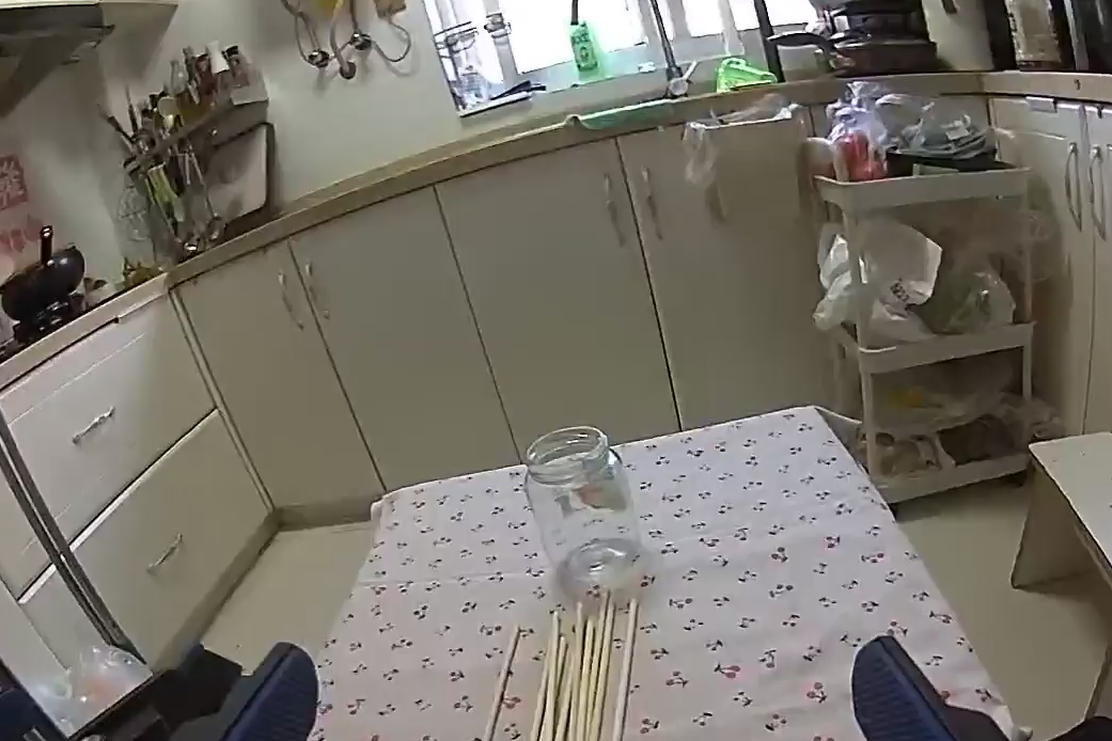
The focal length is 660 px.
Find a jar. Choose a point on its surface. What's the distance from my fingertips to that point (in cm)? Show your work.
Where the fingertips would meet: at (590, 647), depth ≈ 12.9 cm
Jar: at (577, 481), depth ≈ 51.3 cm
Ahead = object depth − fingertip depth = 51.3 − 12.9 = 38.4 cm
Right of the fingertips ≈ -0.7 cm
Down from the fingertips ≈ -2.5 cm
Total distance = √(ahead² + right² + down²) = √(38.4² + (-0.7)² + (-2.5)²) = 38.5 cm
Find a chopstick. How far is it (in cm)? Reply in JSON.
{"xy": [517, 626], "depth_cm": 53.0}
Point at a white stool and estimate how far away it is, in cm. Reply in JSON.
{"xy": [1099, 509], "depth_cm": 65.4}
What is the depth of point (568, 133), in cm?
112.5
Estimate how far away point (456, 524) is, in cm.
69.2
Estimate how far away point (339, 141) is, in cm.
166.1
